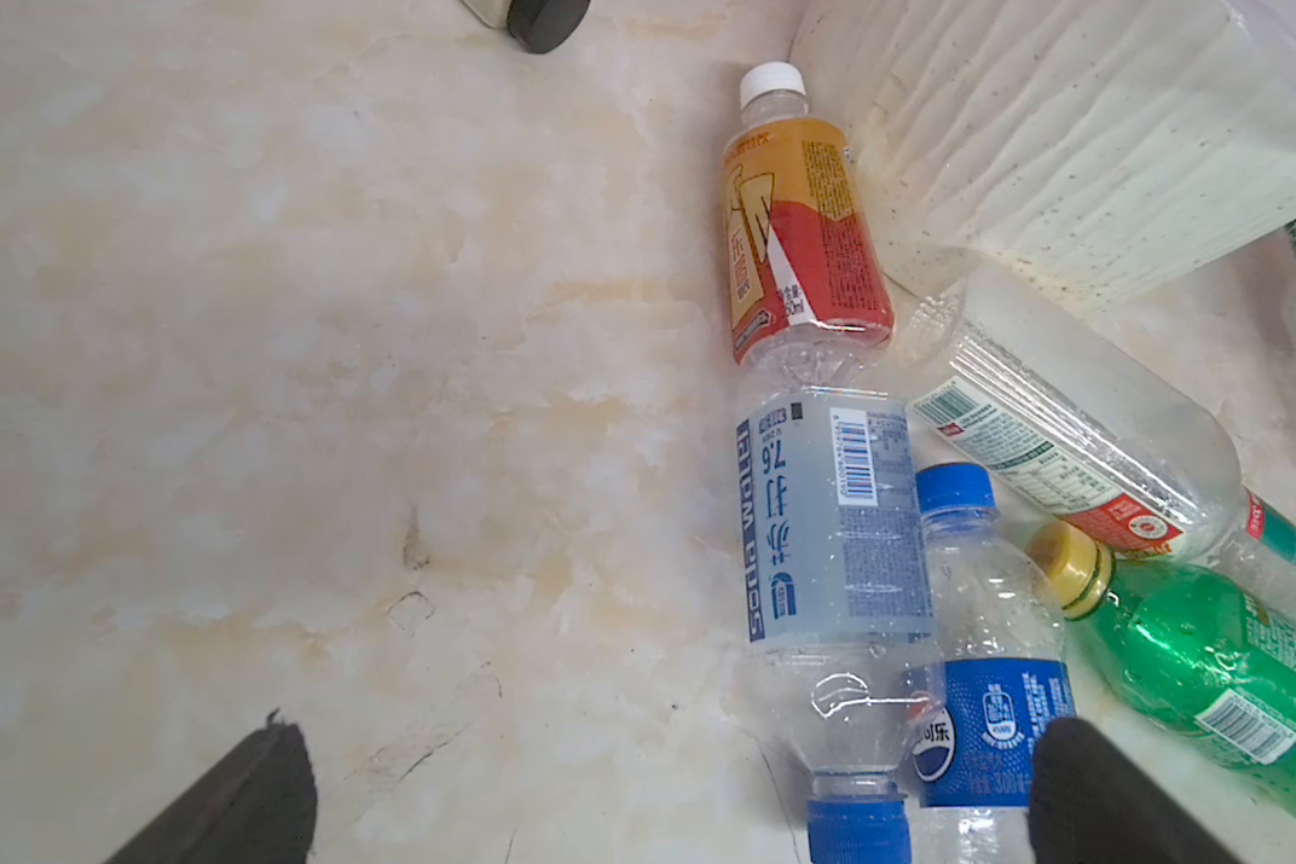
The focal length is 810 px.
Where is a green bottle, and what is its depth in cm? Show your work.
Position in the image: (1219, 666)
Edges: (1194, 741), (1278, 615)
Apparent size = √((1278 - 1194)² + (741 - 615)²) = 151 px
Actual size ≈ 5.2 cm
Distance from the camera = focal length · actual size / apparent size = 810 · 5.2 / 151 = 27.9 cm
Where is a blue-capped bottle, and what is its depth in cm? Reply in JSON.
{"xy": [1001, 691], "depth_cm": 26.3}
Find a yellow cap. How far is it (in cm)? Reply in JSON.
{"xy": [1074, 561], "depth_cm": 30.1}
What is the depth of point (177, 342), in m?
0.290
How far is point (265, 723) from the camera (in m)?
0.252
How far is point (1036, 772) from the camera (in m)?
0.094
